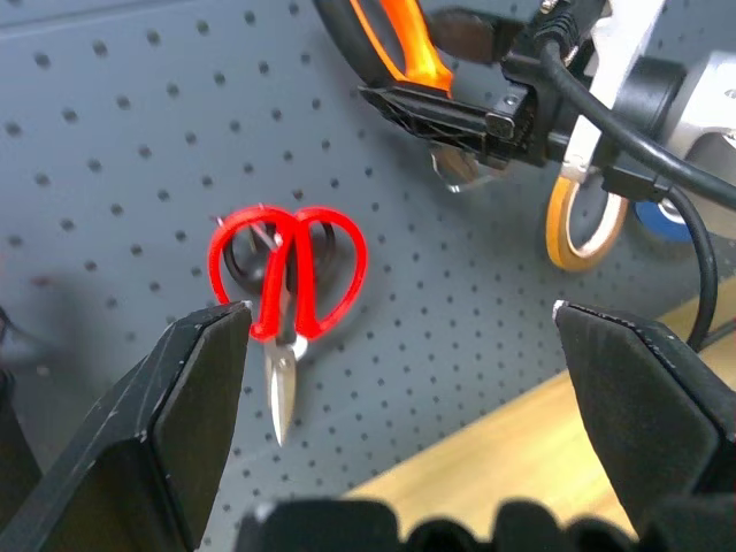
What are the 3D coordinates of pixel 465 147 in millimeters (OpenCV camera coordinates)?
(48, -65, 219)

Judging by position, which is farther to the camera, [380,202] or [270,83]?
[380,202]

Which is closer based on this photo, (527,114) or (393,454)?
(527,114)

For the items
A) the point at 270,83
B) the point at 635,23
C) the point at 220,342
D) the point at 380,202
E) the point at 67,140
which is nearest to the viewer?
the point at 220,342

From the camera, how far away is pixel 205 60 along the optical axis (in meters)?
0.22

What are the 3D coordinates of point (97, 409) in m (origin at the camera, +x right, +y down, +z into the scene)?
(-0.039, 0.019, 0.065)

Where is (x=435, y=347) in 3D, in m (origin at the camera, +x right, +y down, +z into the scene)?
(0.055, 0.053, 0.362)

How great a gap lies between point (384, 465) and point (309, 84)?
12.36 inches

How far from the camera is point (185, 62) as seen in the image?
0.21 m

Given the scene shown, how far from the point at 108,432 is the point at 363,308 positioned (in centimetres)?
25.8

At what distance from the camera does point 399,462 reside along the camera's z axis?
15.99 inches

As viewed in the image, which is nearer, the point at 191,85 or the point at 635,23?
the point at 635,23

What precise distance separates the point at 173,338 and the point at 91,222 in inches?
7.32

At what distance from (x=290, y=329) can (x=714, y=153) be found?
0.22 meters

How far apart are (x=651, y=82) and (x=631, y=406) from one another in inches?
5.79

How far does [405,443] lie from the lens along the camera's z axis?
0.40 metres

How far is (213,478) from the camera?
7.9 centimetres

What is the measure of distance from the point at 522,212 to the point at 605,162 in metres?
0.16

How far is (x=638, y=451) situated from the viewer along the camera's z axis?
3.01 inches

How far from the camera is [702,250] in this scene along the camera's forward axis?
0.651ft

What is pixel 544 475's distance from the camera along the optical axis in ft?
1.23

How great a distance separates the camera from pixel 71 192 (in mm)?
218

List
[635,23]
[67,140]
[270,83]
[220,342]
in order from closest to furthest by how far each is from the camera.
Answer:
1. [220,342]
2. [635,23]
3. [67,140]
4. [270,83]
